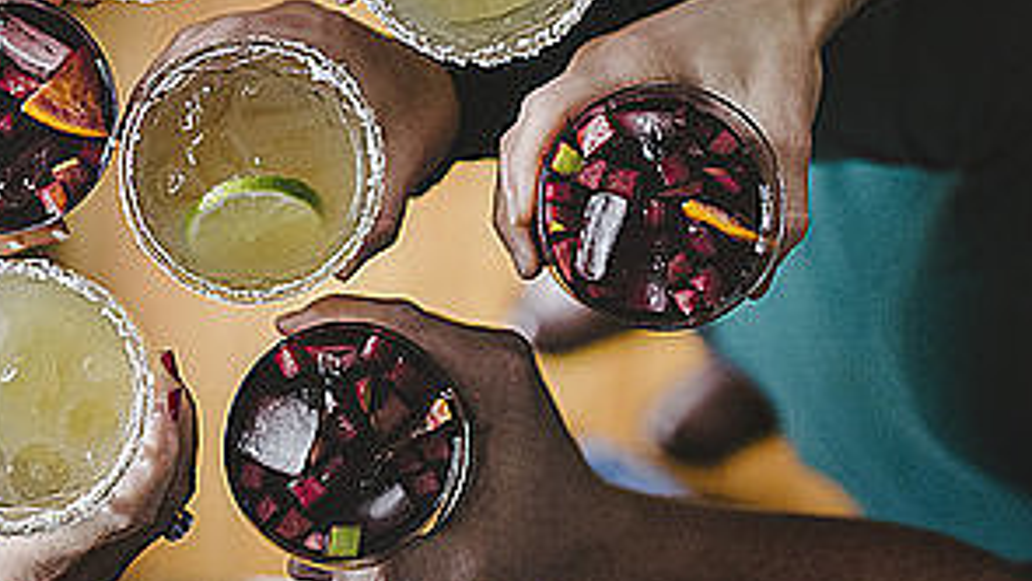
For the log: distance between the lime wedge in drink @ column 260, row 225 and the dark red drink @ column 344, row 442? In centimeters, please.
7.4 cm
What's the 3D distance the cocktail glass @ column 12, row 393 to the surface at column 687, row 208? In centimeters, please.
22.0 cm
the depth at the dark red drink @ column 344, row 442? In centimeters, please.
70.9 cm
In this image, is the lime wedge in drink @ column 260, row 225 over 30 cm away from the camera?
yes
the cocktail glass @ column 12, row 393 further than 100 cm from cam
no
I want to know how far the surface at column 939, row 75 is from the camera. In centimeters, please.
78.7 cm
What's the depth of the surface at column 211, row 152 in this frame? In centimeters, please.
73.6 cm
